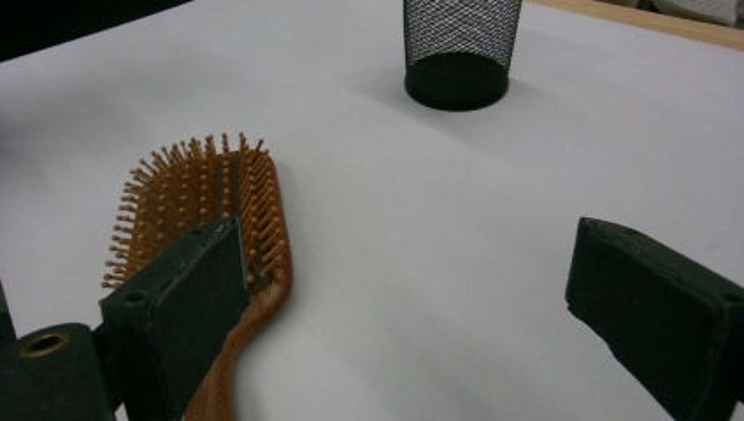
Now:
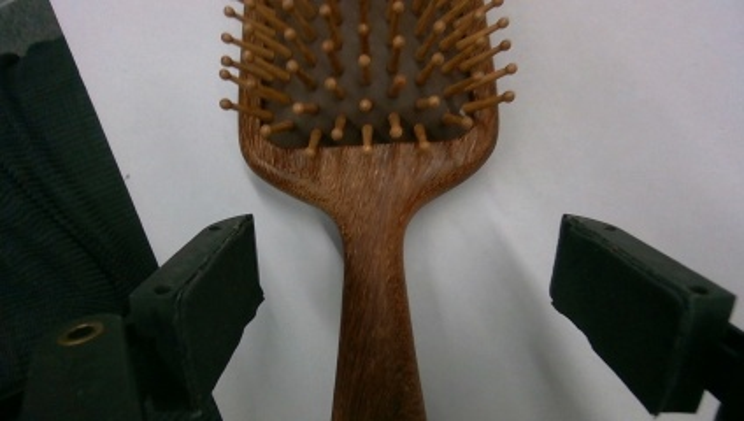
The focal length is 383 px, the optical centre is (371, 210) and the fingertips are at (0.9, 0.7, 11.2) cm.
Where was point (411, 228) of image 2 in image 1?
[241, 360]
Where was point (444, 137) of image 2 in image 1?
[252, 292]
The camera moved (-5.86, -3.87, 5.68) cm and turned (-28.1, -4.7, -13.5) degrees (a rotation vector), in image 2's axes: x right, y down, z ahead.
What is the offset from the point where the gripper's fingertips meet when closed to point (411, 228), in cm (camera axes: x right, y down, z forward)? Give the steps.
In image 1: (241, 360)
Lens distortion: small
Corrected for the turn = (241, 360) rotated by (28.1, 4.7, 13.5) degrees = (273, 137)
Parallax in x = 273 - 411 = -138 px
Pixels from centre = 273 - 371 = -98 px
Depth = (focal length * move right - pixels from centre * move ahead) / parallax = (383 * (-5.86) - (-98) * 5.68) / (-138) = (-2244.38 - (-556.64)) / (-138) = -1687.74 / (-138) = 12.2 cm
Right of the camera = (x - centre x) * depth / focal length = (411 - 371) * 12.2 / 383 = 1.3 cm
Down from the camera = (y - centre y) * depth / focal length = (228 - 210) * 12.2 / 383 = 0.6 cm
From the fingertips = (right, down, depth) - fingertips = (1.3, 0.6, 12.2) - (0.9, 0.7, 11.2) = (0.4, -0.1, 1.0) cm
Is that point where the fingertips would close? maybe
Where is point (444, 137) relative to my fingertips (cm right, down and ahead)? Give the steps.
In image 1: (252, 292)
Lens distortion: small
Corrected for the turn = (252, 292) rotated by (28.1, 4.7, 13.5) degrees = (289, 75)
Parallax in x = 289 - 444 = -155 px
Pixels from centre = 289 - 371 = -82 px
Depth = (focal length * move right - pixels from centre * move ahead) / parallax = (383 * (-5.86) - (-82) * 5.68) / (-155) = (-2244.38 - (-465.76)) / (-155) = -1778.62 / (-155) = 11.5 cm
Right of the camera = (x - centre x) * depth / focal length = (444 - 371) * 11.5 / 383 = 2.2 cm
Down from the camera = (y - centre y) * depth / focal length = (137 - 210) * 11.5 / 383 = -2.2 cm
From the fingertips = (right, down, depth) - fingertips = (2.2, -2.2, 11.5) - (0.9, 0.7, 11.2) = (1.3, -2.9, 0.3) cm
Is that point where the fingertips would close? no
